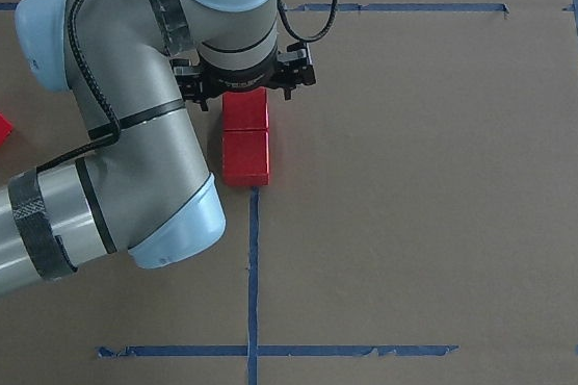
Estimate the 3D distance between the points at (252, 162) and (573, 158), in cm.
36.9
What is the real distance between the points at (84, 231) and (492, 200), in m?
0.491
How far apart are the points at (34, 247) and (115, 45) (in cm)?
15.0
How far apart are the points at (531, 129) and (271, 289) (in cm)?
35.3
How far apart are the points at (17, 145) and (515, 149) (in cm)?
56.9
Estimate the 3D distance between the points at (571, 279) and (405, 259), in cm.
17.9
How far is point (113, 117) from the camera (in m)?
0.516
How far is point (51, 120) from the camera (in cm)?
84.5
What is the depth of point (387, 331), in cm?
76.6
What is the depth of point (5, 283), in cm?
50.0
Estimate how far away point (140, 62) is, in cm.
52.3
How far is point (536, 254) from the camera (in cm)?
79.4
